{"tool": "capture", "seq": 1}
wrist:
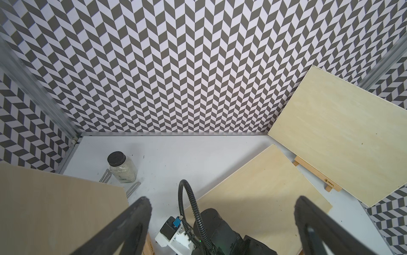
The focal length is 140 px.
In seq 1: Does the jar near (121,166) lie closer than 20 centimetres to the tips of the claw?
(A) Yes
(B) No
B
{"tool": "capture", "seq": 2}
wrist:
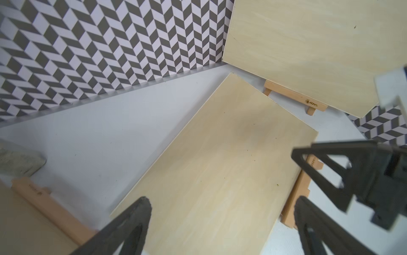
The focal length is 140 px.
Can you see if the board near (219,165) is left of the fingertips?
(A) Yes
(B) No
B
